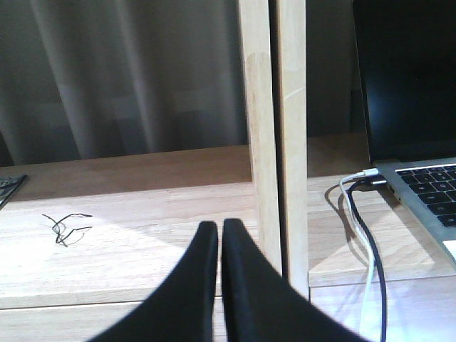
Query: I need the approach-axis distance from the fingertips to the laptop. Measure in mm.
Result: approximately 374 millimetres
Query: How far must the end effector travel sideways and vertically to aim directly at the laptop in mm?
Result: 245 millimetres right and 46 millimetres up
